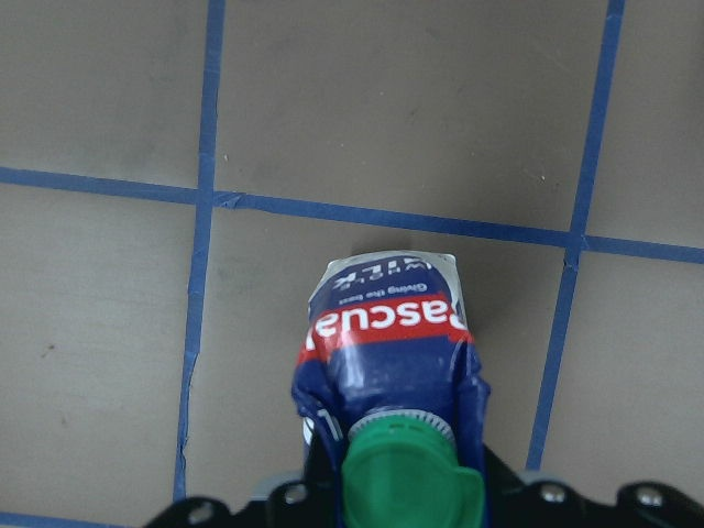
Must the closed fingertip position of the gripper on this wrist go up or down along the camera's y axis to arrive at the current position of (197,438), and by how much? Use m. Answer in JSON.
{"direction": "down", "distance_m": 0.061}

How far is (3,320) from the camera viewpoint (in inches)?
13.24

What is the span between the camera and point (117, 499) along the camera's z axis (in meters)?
0.356

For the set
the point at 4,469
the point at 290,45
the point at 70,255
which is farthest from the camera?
the point at 4,469

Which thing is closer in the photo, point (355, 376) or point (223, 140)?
point (355, 376)

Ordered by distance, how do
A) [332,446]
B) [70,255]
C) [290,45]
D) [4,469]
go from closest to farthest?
[332,446] < [290,45] < [70,255] < [4,469]

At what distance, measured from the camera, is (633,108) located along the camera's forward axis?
1.033 ft

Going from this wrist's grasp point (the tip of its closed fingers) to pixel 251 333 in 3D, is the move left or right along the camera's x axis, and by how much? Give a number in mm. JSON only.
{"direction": "left", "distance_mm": 80}

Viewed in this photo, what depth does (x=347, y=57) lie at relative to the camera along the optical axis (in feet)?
1.019

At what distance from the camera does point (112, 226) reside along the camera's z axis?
327 mm

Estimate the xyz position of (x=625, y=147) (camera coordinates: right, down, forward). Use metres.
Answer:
(0.169, -0.072, 0.319)

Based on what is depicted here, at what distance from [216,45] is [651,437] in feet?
1.257

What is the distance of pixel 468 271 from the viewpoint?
331mm

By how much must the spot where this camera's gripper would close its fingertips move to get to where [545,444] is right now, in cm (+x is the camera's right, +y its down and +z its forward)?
(11.8, 6.6, 18.9)

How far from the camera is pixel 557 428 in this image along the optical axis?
0.347 metres

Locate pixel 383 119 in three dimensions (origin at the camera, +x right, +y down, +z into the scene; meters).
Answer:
(0.018, -0.089, 0.316)

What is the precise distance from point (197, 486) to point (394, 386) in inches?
10.64

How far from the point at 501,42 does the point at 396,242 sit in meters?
0.136

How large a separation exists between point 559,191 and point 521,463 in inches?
7.30

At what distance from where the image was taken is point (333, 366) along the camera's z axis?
0.151m

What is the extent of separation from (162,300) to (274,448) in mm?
125

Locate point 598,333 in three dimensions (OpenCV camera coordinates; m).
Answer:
(0.161, 0.046, 0.337)

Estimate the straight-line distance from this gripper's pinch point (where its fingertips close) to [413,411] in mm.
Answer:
27

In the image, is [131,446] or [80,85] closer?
[80,85]

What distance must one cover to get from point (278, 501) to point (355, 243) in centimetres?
22.6

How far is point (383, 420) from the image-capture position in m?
0.135
